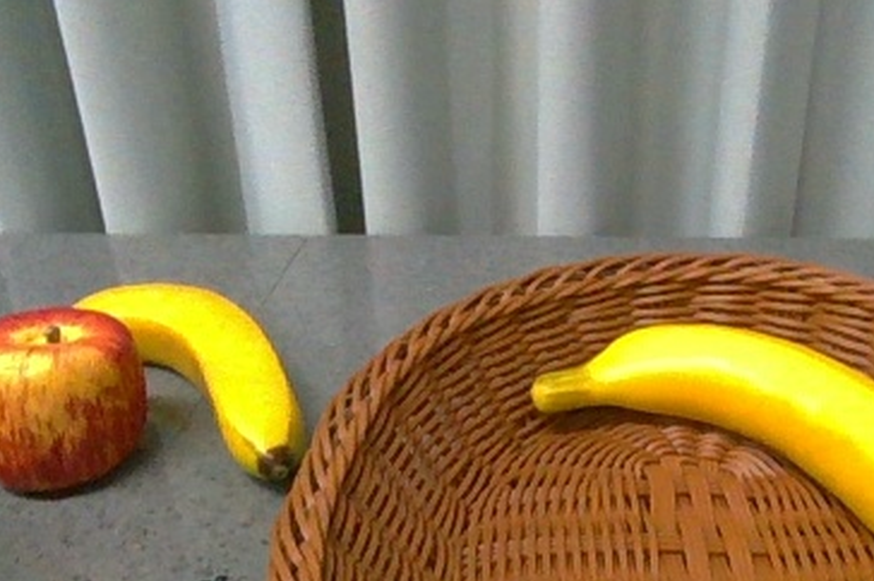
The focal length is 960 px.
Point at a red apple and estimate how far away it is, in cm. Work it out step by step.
Location: (46, 378)
Edges: (36, 311), (71, 485)
Size in pixels = sqrt((71 - 36)**2 + (485 - 311)**2) = 177 px
Physical size ~ 6.9 cm
Distance = focal length * physical size / size in pixels = 960 * 6.9 / 177 = 37.4 cm
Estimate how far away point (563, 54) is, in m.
0.569
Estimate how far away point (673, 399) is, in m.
0.376
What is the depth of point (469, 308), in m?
0.372
